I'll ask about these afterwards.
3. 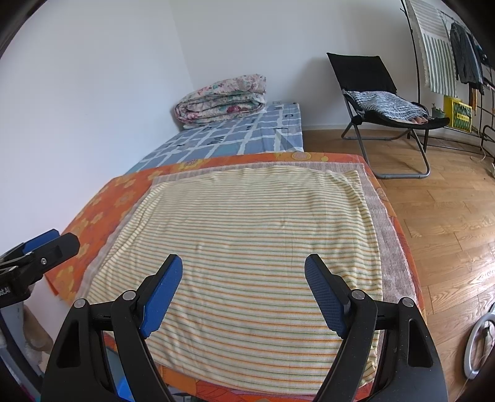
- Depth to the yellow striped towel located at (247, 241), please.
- approx. 31.8 cm
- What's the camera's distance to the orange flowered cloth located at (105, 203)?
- approx. 63.4 cm
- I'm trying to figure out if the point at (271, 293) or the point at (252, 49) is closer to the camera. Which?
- the point at (271, 293)
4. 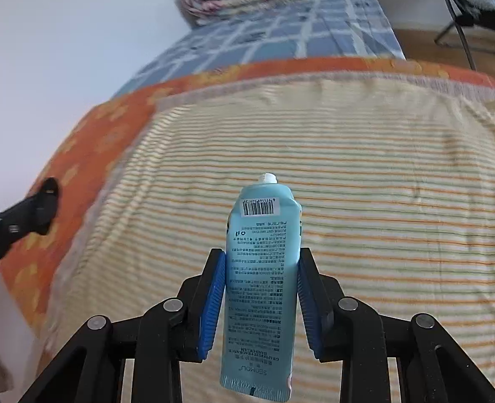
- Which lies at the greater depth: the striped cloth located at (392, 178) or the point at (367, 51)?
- the point at (367, 51)
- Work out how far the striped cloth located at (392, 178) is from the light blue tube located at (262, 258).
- approx. 18.6 cm
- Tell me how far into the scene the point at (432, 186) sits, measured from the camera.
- approx. 20.6 cm
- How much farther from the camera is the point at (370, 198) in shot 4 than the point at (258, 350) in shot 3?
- 4.6 cm
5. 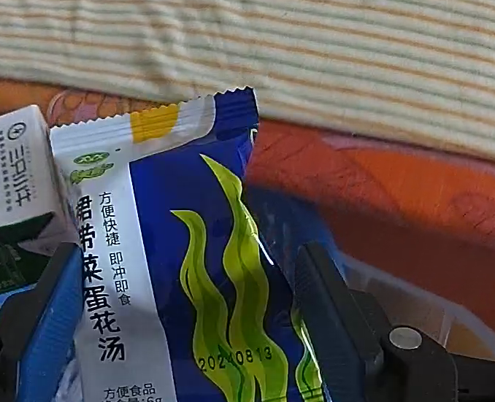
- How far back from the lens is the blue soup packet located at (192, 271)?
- approx. 11.3 cm
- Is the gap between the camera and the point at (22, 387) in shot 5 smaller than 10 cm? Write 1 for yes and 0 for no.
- 1
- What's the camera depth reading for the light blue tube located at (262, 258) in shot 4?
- approx. 11.2 cm
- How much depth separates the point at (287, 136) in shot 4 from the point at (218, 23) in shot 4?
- approx. 75.0 cm
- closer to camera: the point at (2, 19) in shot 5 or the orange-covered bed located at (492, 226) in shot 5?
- the orange-covered bed located at (492, 226) in shot 5
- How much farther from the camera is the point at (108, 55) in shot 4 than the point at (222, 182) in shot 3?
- 31.3 cm
